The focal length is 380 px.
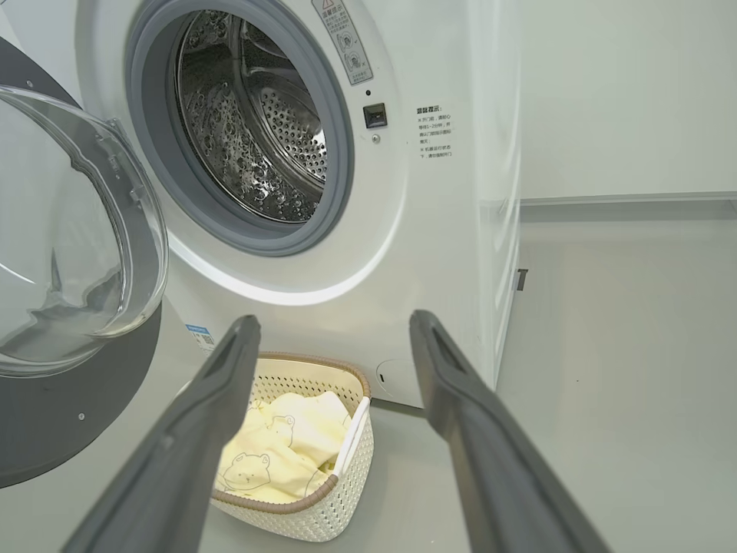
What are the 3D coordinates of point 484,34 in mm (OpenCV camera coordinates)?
(98, -206, 329)

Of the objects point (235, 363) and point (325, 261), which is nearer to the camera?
point (235, 363)

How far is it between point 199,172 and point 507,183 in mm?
436

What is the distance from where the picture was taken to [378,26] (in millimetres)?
314

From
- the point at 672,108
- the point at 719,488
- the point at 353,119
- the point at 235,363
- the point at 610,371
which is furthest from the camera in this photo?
the point at 672,108

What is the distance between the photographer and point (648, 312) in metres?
0.726

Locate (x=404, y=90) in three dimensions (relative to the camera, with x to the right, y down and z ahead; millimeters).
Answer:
(30, -162, 334)

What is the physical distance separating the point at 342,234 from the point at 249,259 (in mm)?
181

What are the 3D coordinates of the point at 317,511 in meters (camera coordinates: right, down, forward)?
(-0.055, 0.252, 0.408)

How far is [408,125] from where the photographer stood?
0.352 meters

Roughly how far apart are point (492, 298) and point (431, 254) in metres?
0.108

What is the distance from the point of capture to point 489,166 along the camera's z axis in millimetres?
404

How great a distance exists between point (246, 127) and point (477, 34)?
36.4 centimetres

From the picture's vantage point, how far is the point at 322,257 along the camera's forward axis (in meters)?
0.517

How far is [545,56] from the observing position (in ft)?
2.667

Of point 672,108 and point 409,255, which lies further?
point 672,108

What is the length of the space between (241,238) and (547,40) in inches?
29.01

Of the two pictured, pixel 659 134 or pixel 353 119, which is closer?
pixel 353 119

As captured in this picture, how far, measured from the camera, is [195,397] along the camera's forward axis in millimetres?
77

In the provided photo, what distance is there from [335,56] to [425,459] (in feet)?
1.746

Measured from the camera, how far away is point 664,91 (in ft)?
2.584

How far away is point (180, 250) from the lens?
1.972 ft

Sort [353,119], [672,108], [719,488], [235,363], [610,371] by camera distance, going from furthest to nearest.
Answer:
[672,108] > [610,371] > [719,488] > [353,119] > [235,363]
